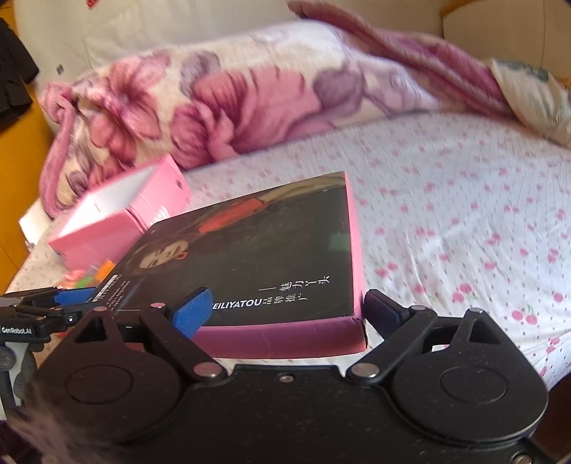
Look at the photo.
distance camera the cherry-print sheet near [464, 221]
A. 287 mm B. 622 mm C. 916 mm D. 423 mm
A.
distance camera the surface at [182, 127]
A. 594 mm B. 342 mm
A.
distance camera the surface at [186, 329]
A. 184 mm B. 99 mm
B.
